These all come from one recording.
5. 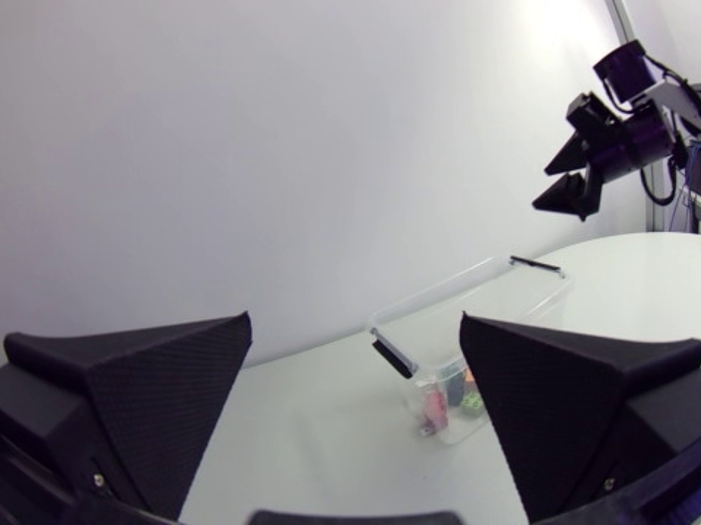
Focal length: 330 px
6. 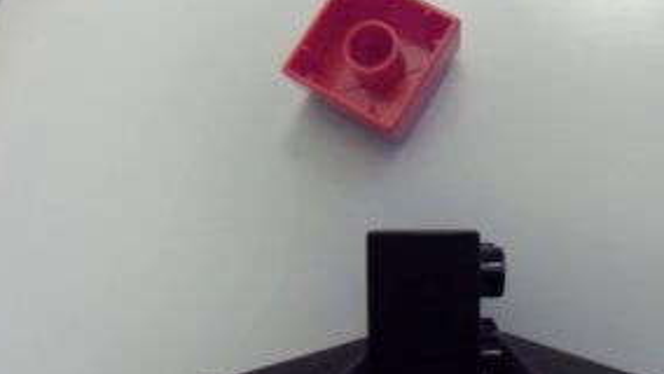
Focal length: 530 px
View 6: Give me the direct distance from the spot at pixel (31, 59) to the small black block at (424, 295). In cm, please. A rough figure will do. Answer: approx 17 cm
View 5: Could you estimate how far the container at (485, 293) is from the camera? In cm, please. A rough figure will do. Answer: Approximately 56 cm.
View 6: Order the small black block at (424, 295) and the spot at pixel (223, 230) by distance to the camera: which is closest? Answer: The small black block at (424, 295) is closest.
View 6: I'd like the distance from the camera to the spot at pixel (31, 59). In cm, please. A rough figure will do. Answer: I'd say 18 cm.
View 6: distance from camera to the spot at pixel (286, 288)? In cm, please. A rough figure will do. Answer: The depth is 14 cm.
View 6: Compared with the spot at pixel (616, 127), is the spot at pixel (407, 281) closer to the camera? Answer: Yes.
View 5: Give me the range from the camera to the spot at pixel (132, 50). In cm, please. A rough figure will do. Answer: Approximately 53 cm.
